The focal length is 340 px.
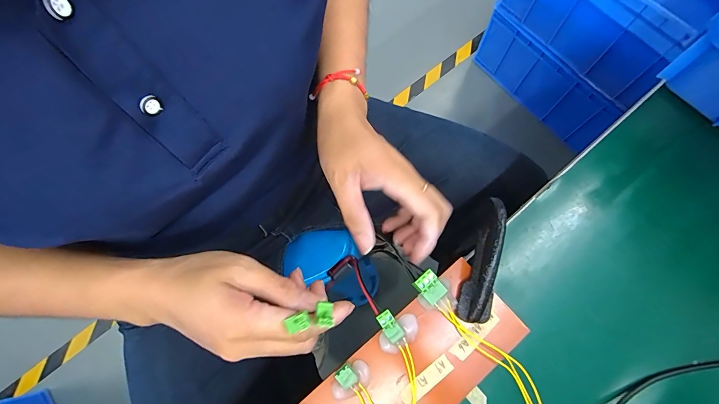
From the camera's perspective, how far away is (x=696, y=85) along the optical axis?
0.30 m

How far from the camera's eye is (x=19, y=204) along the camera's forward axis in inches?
7.28

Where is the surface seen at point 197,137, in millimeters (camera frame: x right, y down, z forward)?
(-103, -41, 218)

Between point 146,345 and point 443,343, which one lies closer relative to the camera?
point 443,343

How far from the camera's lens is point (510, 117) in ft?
3.88

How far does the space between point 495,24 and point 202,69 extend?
1.05m

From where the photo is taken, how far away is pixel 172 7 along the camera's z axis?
0.18 m

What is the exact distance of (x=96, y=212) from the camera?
0.20 meters

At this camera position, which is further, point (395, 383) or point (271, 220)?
point (271, 220)

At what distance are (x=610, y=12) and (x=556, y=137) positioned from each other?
1.321ft

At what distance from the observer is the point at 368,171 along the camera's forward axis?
0.924ft

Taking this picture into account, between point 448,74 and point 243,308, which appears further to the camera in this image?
point 448,74

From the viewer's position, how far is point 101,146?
0.614ft

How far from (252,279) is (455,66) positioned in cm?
120.3

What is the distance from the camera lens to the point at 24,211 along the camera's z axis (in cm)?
18.9

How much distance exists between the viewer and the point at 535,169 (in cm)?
49.8

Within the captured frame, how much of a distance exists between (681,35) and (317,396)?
36.44 inches

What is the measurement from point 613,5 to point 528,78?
1.039 ft

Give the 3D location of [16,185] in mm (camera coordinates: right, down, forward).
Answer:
(-176, -9, 176)

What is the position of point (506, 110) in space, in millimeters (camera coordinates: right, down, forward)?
(508, -315, 1187)

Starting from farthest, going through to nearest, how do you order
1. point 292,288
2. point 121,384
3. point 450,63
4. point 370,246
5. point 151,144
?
1. point 450,63
2. point 121,384
3. point 370,246
4. point 292,288
5. point 151,144

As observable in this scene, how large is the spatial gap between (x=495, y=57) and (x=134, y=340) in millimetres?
1180

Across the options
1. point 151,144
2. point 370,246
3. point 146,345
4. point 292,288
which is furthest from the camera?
point 146,345
